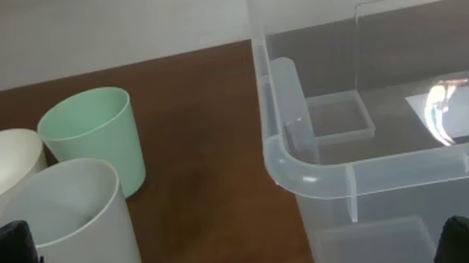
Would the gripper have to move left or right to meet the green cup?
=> Left.
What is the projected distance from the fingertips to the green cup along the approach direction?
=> 19.6 cm.
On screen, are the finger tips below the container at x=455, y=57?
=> Yes.
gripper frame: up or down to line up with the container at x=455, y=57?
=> Down.
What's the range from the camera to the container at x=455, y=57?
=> 41.9 cm.
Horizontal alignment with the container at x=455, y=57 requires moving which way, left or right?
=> Right.
